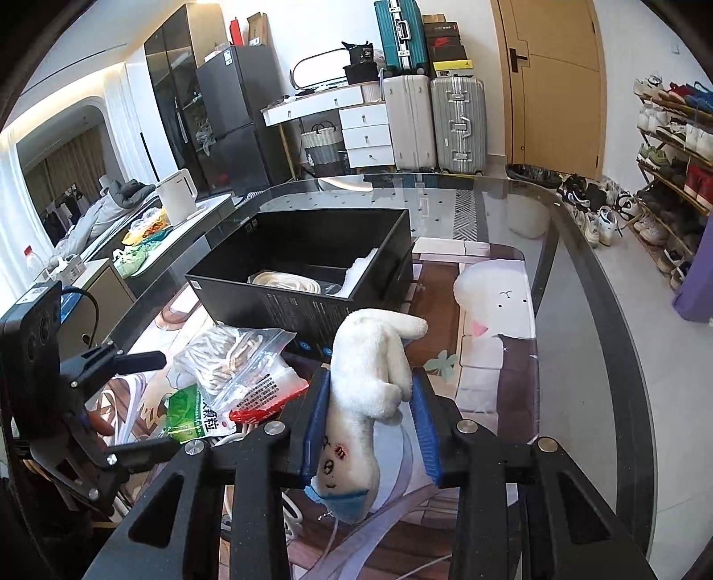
Operator: please estimate depth for the spot at (327, 82)
Answer in centimetres. Leave out the unit.
Robot: 165.2
Operator: Is the distance from the camera to the spot at (161, 241) greater than the distance to the spot at (449, 322)? Yes or no?
Robot: Yes.
Operator: the depth at the spot at (455, 507), in centimetres? Leave out the unit.
Robot: 12.1
